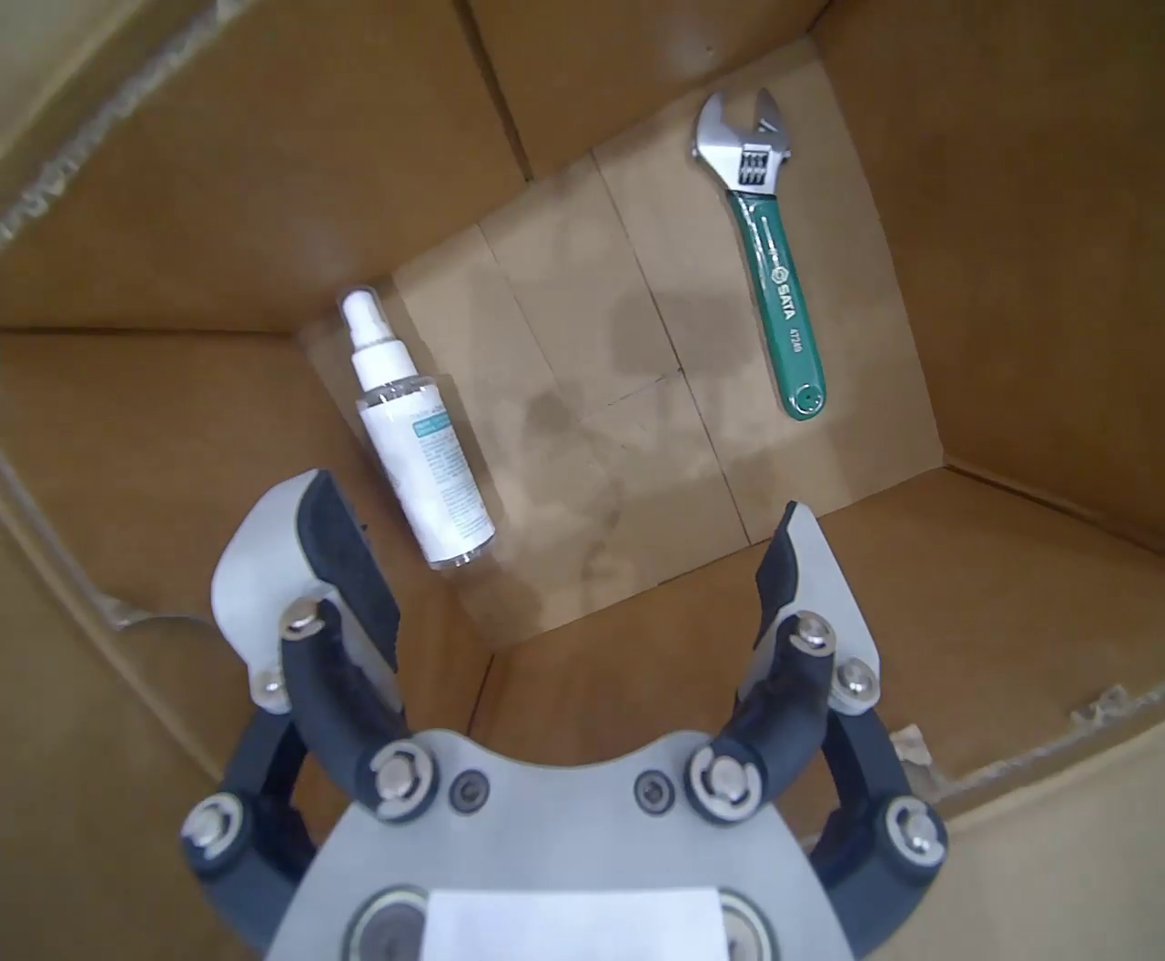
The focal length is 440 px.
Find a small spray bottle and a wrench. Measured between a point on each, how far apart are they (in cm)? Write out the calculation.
Small spray bottle: at (412, 435), depth ~ 20.6 cm
Wrench: at (771, 273), depth ~ 20.2 cm
Gap across the image ~ 18.6 cm
Depth gap = 20.6 - 20.2 = 0.4 cm
Total distance = sqrt(gap across the image**2 + depth gap**2) = sqrt(18.6**2 + 0.4**2) = 18.6 cm
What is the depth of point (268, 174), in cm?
11.2
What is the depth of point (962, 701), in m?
0.127
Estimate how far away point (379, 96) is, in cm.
10.6
